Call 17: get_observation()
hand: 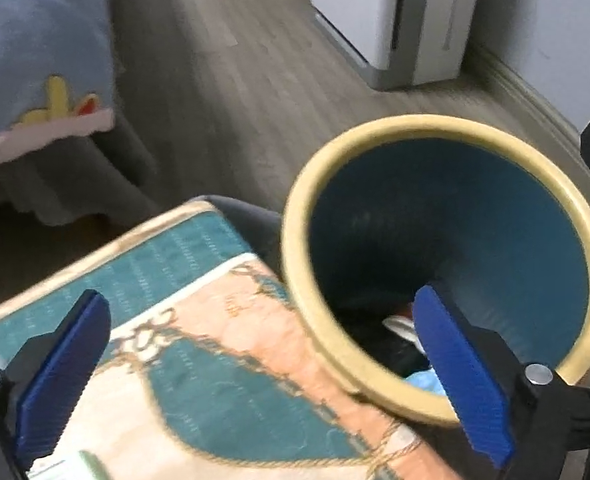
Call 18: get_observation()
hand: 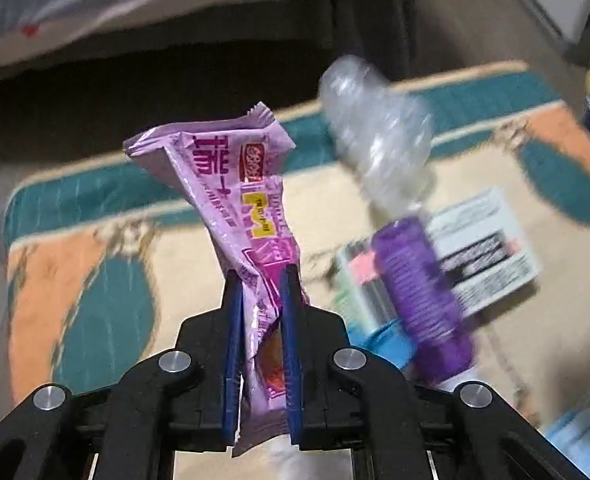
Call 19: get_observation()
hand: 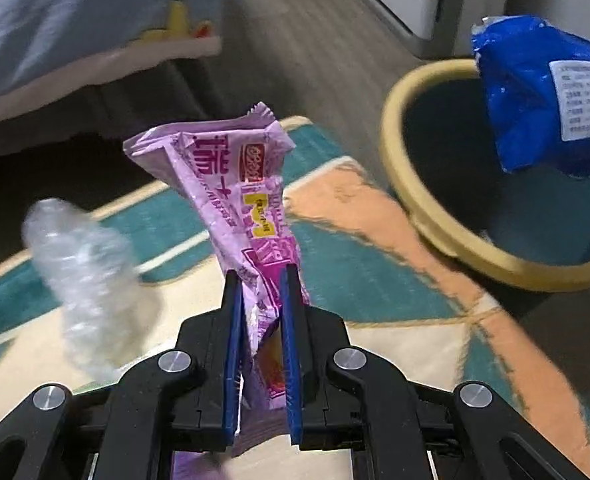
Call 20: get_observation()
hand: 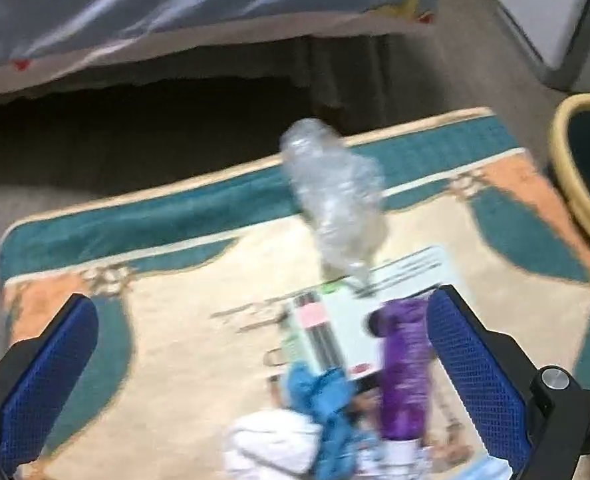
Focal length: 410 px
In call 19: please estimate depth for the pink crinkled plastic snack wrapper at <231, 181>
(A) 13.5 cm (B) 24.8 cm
(A) 13.5 cm
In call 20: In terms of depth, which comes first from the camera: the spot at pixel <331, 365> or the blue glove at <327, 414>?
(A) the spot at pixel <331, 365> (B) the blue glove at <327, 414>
(B) the blue glove at <327, 414>
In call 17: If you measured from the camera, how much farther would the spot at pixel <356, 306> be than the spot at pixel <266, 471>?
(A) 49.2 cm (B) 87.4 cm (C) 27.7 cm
(C) 27.7 cm
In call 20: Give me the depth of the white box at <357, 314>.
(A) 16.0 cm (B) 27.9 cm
(B) 27.9 cm
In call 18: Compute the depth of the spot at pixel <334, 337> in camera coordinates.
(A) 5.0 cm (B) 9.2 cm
(B) 9.2 cm
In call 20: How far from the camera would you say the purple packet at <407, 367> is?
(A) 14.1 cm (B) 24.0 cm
(B) 24.0 cm
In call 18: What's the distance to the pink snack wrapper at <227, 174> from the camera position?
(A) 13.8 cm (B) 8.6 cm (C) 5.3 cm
(A) 13.8 cm
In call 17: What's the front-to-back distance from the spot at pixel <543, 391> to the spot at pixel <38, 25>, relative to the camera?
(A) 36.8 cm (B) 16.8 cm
(B) 16.8 cm
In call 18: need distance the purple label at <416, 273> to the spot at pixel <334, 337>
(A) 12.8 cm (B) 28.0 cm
(A) 12.8 cm
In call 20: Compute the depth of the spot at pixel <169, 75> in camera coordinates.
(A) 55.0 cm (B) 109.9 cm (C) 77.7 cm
(A) 55.0 cm
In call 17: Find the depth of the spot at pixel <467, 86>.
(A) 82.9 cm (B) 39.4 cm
(A) 82.9 cm
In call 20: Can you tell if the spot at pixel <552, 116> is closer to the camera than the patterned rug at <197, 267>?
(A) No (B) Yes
(A) No
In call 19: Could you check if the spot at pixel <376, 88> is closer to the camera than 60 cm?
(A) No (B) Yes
(A) No
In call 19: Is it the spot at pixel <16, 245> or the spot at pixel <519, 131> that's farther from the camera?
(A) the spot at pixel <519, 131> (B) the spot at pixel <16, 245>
(B) the spot at pixel <16, 245>
